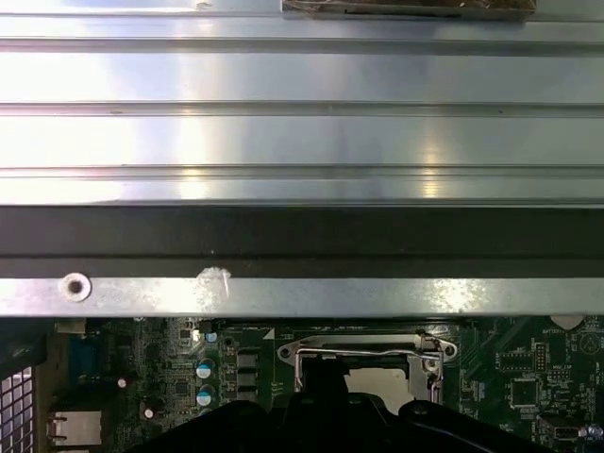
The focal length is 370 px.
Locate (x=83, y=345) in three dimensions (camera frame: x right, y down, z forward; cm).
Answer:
(-12.1, 6.4, 20.5)

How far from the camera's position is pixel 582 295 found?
65 millimetres

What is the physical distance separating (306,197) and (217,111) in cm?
7.9

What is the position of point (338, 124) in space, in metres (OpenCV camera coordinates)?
(0.023, -0.069, 0.240)

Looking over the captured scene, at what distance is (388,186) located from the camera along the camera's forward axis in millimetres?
243

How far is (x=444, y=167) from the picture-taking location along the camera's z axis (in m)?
0.243

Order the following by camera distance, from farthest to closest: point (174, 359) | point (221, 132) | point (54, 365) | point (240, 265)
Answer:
point (221, 132) > point (174, 359) > point (54, 365) > point (240, 265)

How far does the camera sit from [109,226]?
62 millimetres

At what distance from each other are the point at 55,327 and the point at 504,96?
0.295m

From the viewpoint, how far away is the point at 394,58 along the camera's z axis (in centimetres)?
24.1

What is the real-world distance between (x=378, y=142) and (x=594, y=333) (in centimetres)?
17.3

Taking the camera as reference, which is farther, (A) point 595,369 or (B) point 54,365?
(A) point 595,369

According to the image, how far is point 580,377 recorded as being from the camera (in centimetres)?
22.1

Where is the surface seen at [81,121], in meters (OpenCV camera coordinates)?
(-0.139, -0.069, 0.233)

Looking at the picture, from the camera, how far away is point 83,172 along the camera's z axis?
0.770ft

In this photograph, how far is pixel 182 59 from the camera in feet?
0.777

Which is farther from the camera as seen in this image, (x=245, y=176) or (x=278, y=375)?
(x=245, y=176)

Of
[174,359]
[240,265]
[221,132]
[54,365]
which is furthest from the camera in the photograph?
[221,132]

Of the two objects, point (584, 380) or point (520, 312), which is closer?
point (520, 312)

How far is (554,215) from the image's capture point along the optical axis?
0.211 ft

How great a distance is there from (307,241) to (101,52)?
0.794ft

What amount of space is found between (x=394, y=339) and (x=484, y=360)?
0.056 metres

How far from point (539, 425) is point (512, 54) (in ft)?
0.765
